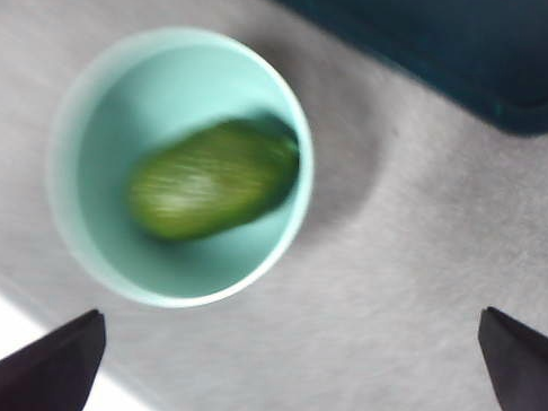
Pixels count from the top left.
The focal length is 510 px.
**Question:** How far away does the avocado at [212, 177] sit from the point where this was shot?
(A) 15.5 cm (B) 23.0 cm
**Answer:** B

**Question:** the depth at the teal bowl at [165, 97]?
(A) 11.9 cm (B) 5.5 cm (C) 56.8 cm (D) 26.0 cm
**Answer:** D

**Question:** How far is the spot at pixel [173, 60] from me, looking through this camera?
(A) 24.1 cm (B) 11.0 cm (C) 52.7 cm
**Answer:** A

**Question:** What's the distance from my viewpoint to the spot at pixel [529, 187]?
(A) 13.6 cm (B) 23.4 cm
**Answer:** B

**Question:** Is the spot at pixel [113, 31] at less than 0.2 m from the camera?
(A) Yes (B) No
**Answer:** B

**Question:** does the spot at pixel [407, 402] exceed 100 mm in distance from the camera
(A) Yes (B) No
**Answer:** A

